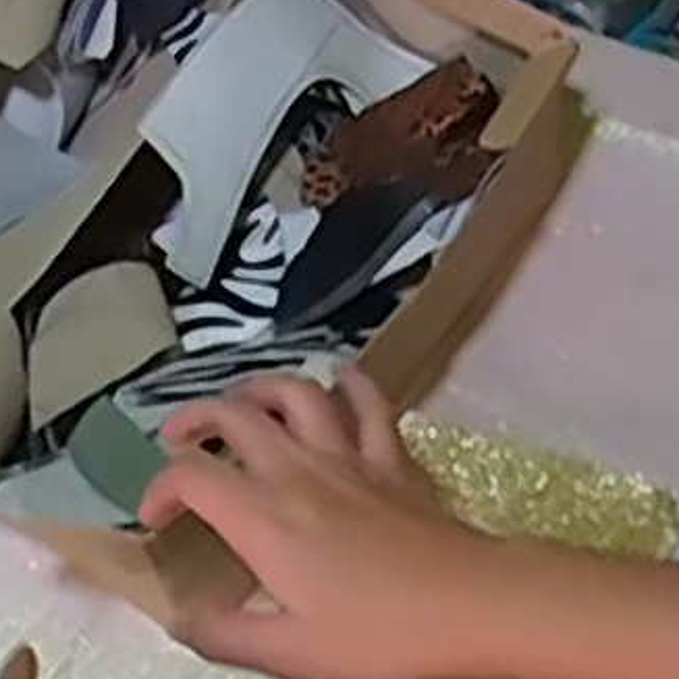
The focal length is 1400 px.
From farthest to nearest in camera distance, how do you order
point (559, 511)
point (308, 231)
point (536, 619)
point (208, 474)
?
point (308, 231)
point (559, 511)
point (208, 474)
point (536, 619)

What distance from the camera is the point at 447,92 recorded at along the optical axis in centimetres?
70.7

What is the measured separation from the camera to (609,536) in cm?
63.5

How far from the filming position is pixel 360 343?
690 millimetres

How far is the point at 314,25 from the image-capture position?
2.352 feet

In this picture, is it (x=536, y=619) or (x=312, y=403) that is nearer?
(x=536, y=619)

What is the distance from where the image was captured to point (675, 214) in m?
0.736

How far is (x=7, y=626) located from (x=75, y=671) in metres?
0.042

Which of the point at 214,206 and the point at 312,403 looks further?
the point at 214,206

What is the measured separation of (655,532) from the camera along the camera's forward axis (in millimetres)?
632

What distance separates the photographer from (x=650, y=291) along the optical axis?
28.77 inches

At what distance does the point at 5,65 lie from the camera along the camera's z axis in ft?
2.235

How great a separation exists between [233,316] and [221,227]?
0.148 feet

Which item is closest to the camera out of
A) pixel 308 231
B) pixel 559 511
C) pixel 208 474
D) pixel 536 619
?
pixel 536 619

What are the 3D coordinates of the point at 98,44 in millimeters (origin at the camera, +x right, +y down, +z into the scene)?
(-121, -148, 692)

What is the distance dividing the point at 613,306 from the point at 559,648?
1.074 feet

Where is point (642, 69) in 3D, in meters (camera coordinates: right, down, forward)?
(0.171, -0.152, 0.779)

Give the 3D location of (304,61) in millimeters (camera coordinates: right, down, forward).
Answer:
(-18, -144, 714)

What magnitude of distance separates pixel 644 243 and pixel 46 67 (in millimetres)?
323

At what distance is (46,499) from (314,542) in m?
0.133

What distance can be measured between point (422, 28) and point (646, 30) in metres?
0.214

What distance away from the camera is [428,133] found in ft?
2.314
